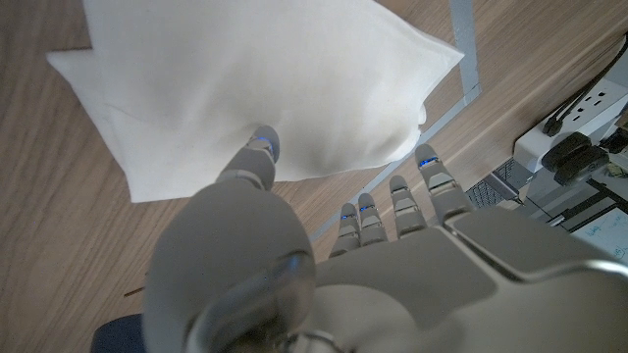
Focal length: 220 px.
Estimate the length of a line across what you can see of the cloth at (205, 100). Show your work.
True size ≈ 25.0 cm
Opposite edges: (80, 100), (423, 100)
Size in pixels = 423 - 80 = 343 px
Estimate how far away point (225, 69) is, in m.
0.138
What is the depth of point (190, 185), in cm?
17.4
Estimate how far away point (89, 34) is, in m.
0.115
